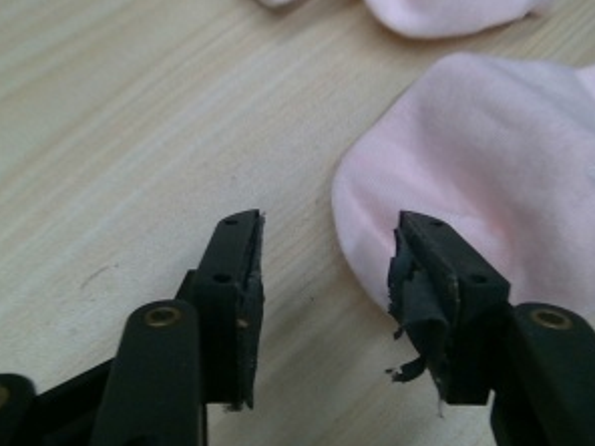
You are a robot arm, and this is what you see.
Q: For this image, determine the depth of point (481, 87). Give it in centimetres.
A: 12.8 centimetres
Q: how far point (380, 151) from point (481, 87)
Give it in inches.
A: 1.4 inches
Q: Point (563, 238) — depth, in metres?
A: 0.117 metres
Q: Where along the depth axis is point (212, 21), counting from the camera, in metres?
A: 0.156 metres
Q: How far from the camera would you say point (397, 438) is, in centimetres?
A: 11.0 centimetres
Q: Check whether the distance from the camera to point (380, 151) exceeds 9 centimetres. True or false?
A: True
